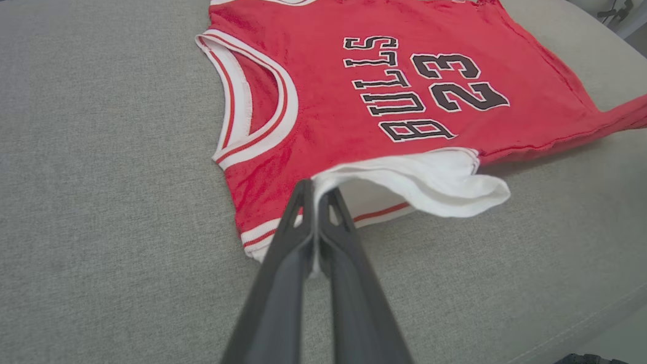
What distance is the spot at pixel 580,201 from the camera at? 11.1 inches.
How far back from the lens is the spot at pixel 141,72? 9.8 inches.
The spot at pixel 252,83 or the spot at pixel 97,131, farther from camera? The spot at pixel 252,83.
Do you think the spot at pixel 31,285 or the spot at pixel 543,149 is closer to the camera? The spot at pixel 31,285.
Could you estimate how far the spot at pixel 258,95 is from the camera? 10.2 inches.
